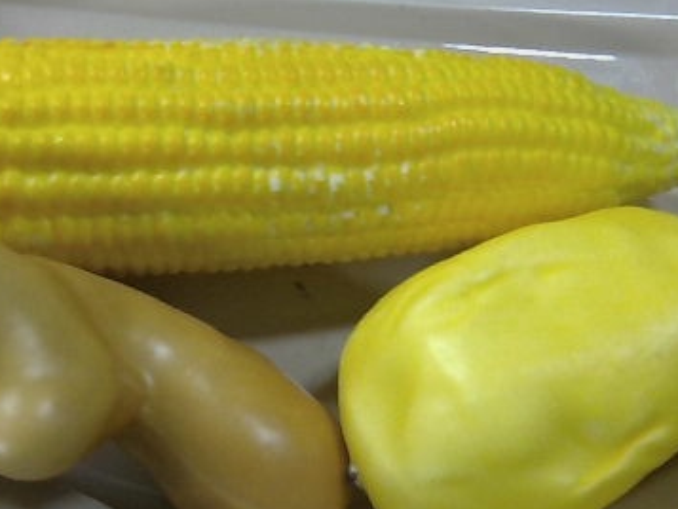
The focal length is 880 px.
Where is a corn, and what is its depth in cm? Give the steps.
Location: (105, 154)
Edges: (285, 40), (285, 263)
Size in the image = 263 - 40 = 223 px
Real size: about 4.7 cm
Distance from the camera = focal length * real size / size in the image = 880 * 4.7 / 223 = 18.5 cm
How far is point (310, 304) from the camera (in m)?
0.210
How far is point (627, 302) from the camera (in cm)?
16.2
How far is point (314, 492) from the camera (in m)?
0.162
